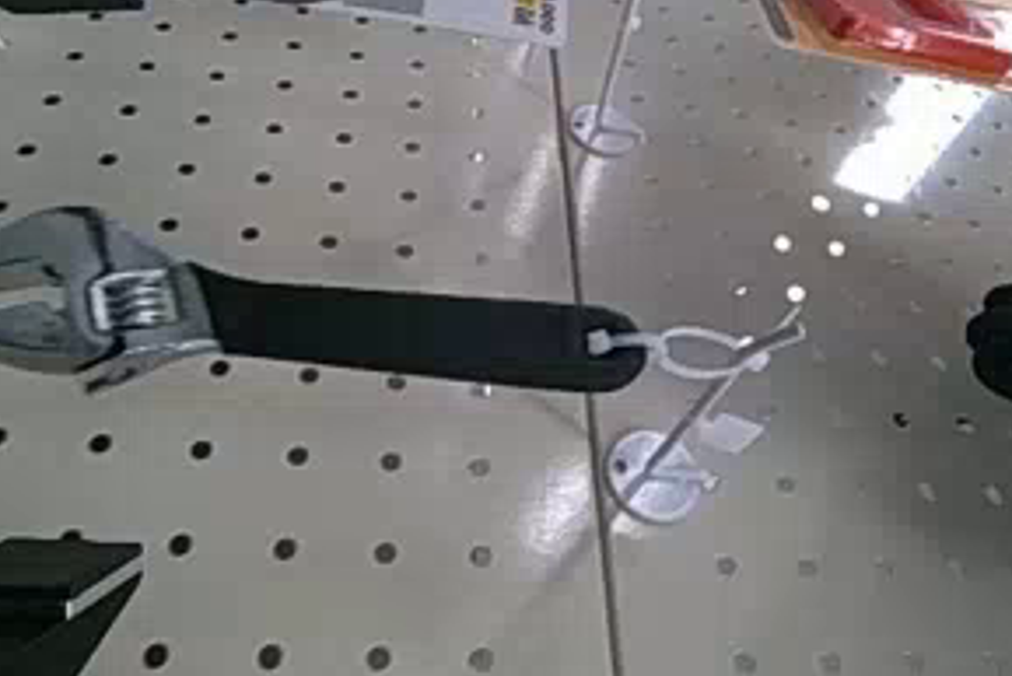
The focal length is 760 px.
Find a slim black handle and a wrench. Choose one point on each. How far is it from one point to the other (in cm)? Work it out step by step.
Slim black handle: at (491, 341), depth ~ 16.7 cm
Wrench: at (152, 313), depth ~ 15.7 cm
Gap in the image plane ~ 7.1 cm
Depth gap = 16.7 - 15.7 = 1.0 cm
Straight-line distance = sqrt(gap in the image plane**2 + depth gap**2) = sqrt(7.1**2 + 1.0**2) = 7.2 cm
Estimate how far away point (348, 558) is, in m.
0.222
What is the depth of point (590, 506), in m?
0.249
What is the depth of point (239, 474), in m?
0.230
